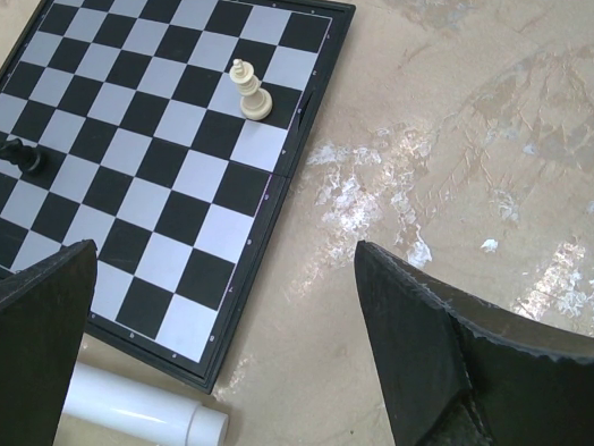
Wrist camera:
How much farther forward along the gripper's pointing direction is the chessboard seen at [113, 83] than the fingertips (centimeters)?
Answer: 24.5
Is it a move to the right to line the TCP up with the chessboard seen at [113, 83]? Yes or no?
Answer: no
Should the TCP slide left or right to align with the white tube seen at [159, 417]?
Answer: left
